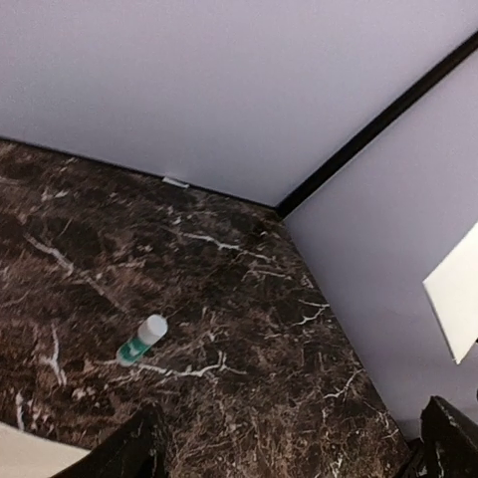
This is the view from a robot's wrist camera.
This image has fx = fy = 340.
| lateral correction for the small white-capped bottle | left |
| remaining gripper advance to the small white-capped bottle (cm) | 18.8 |
